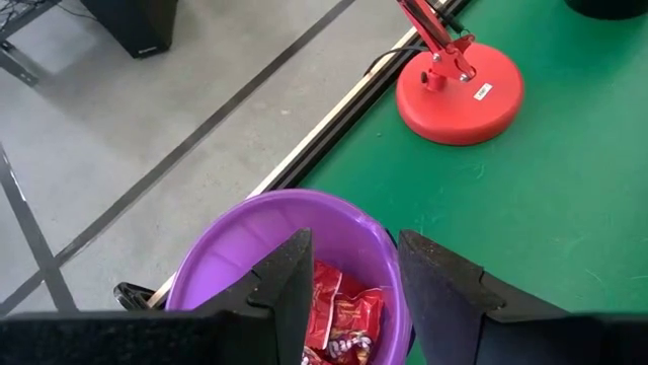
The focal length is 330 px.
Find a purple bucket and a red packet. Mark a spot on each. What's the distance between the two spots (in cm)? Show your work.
Purple bucket: at (354, 246), depth ≈ 26.1 cm
Red packet: at (358, 310), depth ≈ 26.5 cm
Offset in the image plane ≈ 5.3 cm
Depth offset = 26.5 - 26.1 = 0.4 cm
Straight-line distance = √(offset in the image plane² + depth offset²) = √(5.3² + 0.4²) = 5.3 cm
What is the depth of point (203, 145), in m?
1.60
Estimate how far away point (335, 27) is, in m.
1.77
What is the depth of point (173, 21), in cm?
214.5
